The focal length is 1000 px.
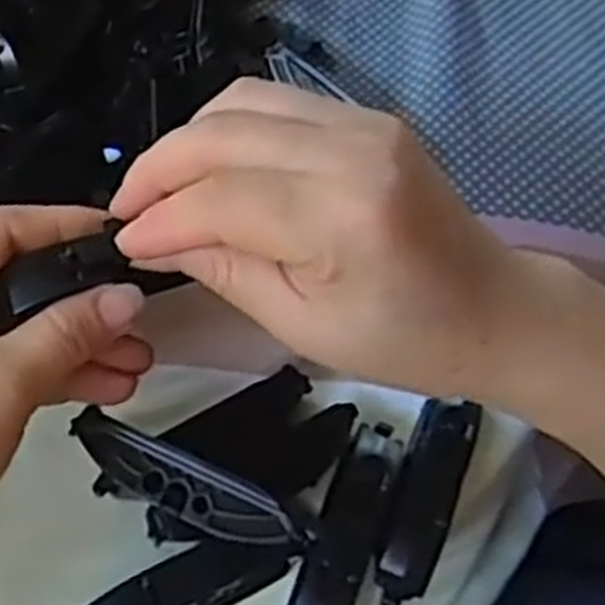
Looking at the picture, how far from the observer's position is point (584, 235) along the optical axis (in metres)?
0.435

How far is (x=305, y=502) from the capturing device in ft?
1.168

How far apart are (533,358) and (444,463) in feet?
0.257

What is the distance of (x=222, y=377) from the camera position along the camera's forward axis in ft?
1.219

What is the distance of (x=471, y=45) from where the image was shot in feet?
1.591

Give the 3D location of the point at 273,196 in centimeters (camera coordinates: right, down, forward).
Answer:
(-0.7, -2.7, 25.7)

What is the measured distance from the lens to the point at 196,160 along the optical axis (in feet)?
0.898

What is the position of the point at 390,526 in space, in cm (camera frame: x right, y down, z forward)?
(2.6, 7.0, 34.5)

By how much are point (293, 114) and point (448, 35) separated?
23.5 centimetres

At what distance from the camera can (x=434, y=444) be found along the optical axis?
1.174 feet

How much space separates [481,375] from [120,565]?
0.431ft

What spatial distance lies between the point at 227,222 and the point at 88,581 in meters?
0.137

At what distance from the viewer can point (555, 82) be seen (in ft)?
1.587

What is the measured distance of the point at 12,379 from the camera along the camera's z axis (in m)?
0.263

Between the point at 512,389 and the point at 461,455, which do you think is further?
the point at 461,455

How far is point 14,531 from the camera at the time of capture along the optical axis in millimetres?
331

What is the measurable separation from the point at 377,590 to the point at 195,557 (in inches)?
2.53

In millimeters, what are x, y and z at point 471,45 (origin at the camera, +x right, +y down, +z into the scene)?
(81, -124, 485)

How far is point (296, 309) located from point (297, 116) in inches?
2.11
